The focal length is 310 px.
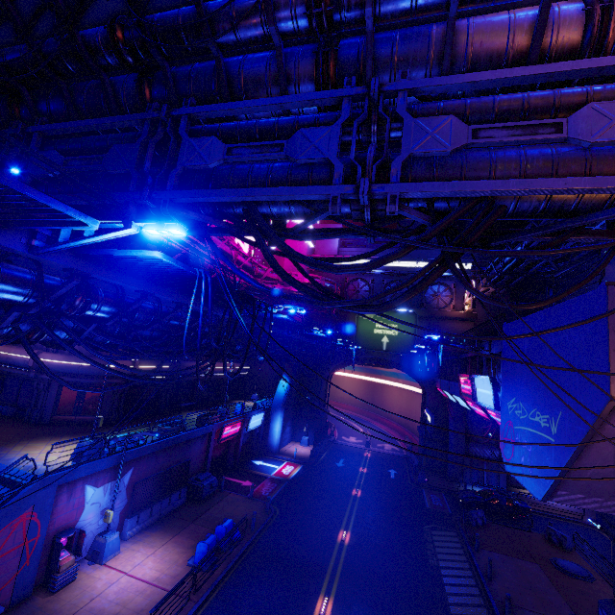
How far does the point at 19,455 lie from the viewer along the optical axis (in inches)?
599

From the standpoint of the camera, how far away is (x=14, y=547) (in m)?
11.8

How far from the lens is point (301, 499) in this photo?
2434 centimetres

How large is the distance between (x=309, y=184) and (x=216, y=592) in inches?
704

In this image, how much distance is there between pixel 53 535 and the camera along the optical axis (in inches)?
529

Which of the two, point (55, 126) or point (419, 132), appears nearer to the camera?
point (419, 132)

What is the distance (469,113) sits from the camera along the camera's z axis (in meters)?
5.99

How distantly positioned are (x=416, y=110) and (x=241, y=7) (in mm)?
4237

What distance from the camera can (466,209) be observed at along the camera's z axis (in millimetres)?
5887

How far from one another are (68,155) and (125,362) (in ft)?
56.0

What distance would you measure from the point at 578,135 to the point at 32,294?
11.0 m

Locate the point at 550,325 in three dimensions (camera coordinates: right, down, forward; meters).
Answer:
(7.82, 0.57, 9.91)

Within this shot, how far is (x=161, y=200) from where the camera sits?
702 centimetres

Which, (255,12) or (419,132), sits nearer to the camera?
(419,132)

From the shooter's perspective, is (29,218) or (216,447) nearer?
(29,218)

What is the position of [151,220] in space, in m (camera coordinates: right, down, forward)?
(-2.59, -1.44, 5.09)

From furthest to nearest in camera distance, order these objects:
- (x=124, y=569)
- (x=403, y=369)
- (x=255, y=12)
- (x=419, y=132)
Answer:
(x=403, y=369) → (x=124, y=569) → (x=255, y=12) → (x=419, y=132)

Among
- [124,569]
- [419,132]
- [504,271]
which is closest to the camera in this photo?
[419,132]

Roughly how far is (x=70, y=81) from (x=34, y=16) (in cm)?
240

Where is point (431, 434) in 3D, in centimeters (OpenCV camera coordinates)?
(1440, 1474, 3559)

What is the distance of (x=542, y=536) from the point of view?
75.0 ft

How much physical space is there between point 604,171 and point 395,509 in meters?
26.9

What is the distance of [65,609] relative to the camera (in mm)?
12047
